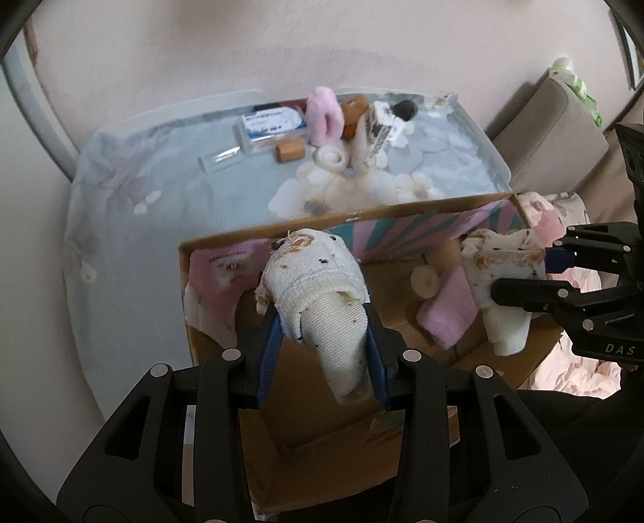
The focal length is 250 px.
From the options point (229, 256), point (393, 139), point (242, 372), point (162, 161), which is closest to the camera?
point (242, 372)

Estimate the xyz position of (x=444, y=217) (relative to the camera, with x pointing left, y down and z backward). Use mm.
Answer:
(-107, -36, -198)

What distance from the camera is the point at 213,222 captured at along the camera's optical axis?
8.37 inches

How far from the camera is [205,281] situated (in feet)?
0.467

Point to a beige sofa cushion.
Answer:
(556, 133)

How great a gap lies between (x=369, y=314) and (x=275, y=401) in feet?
0.515

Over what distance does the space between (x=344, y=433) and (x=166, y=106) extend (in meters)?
0.407

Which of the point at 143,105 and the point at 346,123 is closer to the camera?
the point at 143,105

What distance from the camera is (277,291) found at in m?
0.109

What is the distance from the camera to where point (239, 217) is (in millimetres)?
221

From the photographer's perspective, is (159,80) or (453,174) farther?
(453,174)

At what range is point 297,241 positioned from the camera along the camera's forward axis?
0.406 feet

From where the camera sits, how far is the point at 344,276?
10.8 cm

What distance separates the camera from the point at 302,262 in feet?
0.369

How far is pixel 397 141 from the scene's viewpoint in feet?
1.066

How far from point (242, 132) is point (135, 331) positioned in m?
0.245

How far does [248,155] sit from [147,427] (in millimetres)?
265

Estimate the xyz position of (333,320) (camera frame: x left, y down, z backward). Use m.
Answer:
(-0.004, 0.024, -0.094)
